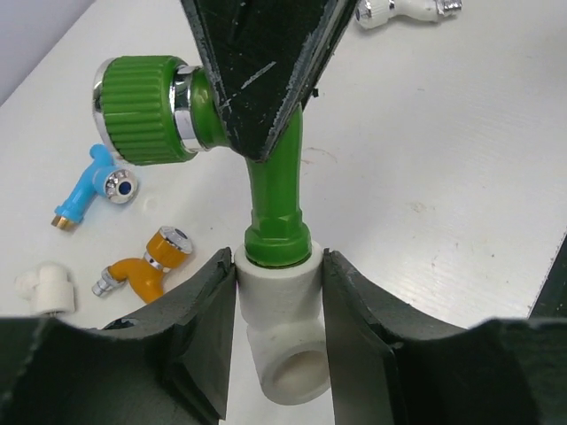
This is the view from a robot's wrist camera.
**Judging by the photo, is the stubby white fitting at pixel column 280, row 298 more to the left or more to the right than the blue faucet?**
Right.

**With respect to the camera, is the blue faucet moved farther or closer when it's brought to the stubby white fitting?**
Closer.

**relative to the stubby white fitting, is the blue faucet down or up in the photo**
Up.

